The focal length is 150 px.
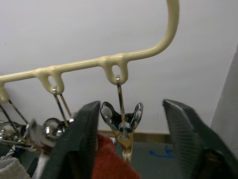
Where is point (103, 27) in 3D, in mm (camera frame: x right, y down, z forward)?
(-72, -272, 638)

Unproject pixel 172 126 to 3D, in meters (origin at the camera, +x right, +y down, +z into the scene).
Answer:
(0.032, 0.023, 0.088)

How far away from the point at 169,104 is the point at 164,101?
0.01 metres

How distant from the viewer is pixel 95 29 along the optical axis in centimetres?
64.9

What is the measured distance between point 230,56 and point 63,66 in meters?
0.73

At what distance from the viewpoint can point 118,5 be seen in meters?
0.58

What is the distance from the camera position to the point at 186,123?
0.235ft

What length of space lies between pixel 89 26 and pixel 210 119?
0.83 metres

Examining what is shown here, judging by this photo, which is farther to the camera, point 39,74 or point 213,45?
point 213,45

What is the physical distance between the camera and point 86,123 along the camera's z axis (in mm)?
72

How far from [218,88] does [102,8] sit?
0.67 m

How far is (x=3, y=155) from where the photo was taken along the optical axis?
98.4 cm

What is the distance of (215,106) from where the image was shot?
2.578 ft

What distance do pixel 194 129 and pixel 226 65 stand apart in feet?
2.44

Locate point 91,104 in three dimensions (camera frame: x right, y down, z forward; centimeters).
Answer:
(-1.8, 1.0, 9.6)

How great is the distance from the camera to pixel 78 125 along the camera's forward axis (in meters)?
0.07

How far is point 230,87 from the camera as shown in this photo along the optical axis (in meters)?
0.65

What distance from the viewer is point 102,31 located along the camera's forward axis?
0.65 metres
